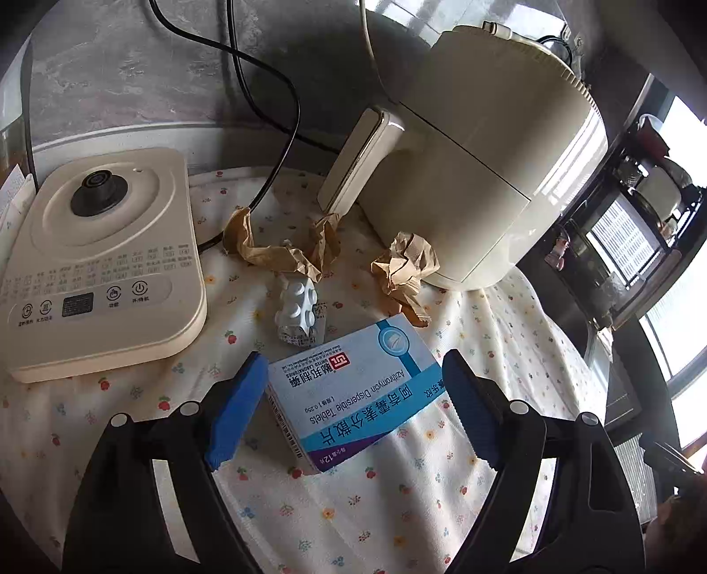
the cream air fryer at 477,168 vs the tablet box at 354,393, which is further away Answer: cream air fryer
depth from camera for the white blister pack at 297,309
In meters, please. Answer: 0.161
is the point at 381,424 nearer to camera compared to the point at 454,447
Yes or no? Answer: yes
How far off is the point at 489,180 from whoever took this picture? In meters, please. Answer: 0.185
